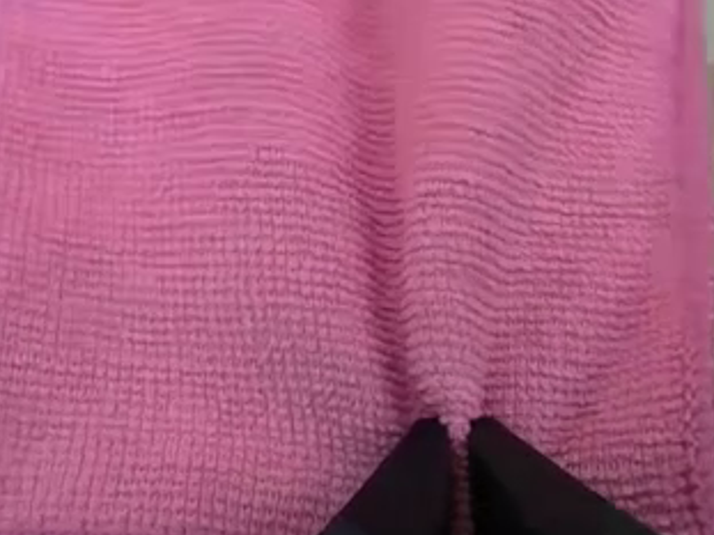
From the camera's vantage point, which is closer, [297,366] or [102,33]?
[297,366]

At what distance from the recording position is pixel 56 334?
4.39 inches

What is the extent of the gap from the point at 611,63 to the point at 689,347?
4.8cm

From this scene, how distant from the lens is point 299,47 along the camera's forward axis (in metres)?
0.13

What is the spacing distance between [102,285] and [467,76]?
0.210ft

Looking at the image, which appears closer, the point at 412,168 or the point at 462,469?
the point at 462,469

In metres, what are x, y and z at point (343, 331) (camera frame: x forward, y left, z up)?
(0.109, 0.002, -0.010)

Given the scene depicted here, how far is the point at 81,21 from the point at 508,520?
0.354 feet

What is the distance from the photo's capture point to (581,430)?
99 mm

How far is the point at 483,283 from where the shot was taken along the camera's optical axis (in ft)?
0.35

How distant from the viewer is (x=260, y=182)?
4.61 inches

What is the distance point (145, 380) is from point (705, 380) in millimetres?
79

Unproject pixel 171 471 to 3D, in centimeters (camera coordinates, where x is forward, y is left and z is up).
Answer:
(10.3, 2.6, -2.9)

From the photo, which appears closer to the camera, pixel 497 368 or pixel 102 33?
pixel 497 368

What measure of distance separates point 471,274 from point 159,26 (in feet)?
0.23

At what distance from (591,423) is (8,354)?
0.276ft

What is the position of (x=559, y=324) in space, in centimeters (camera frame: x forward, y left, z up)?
(10.5, -2.9, -0.8)

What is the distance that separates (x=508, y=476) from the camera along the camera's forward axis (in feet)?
0.27

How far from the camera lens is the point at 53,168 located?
12.1 centimetres

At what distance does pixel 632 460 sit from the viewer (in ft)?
0.32

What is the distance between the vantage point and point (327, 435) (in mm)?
104
